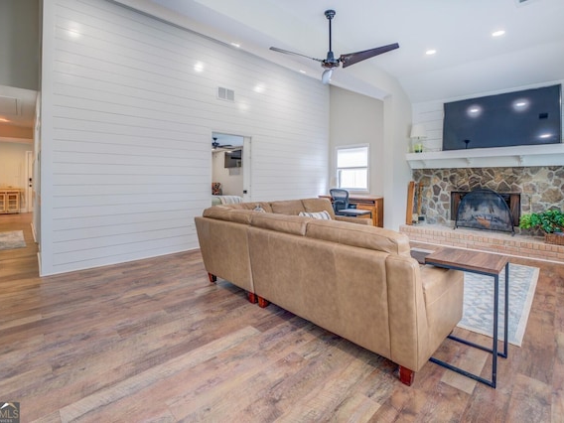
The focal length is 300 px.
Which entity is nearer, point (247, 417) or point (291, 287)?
point (247, 417)

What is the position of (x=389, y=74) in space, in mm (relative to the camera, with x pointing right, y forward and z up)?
(2011, 5578, 2558)

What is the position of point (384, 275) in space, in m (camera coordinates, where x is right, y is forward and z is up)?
(0.57, 1.67, -0.36)

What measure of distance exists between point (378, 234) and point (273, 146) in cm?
486

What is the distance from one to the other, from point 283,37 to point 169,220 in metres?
3.19

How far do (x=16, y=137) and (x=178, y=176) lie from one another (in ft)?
17.8

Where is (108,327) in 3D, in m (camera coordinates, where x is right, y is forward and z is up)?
(-1.45, 2.43, -0.97)

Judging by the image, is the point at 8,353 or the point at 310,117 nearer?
the point at 8,353

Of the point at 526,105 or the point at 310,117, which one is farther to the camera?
the point at 310,117

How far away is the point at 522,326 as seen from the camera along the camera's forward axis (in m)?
2.49

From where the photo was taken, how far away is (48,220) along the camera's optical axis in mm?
3620

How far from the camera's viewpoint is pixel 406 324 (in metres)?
1.63

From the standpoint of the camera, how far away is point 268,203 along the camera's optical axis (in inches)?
162

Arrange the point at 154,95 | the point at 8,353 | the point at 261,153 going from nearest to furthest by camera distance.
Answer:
the point at 8,353, the point at 154,95, the point at 261,153

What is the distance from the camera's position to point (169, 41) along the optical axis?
4.59 m

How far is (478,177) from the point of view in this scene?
575 cm

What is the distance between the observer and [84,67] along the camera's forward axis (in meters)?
3.81

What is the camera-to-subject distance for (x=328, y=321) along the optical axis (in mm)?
2101

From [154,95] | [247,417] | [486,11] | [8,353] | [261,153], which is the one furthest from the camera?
[261,153]

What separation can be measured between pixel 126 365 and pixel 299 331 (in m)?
1.26

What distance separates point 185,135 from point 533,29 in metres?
5.10

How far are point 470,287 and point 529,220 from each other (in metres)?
2.60

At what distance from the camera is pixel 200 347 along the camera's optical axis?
2.15m
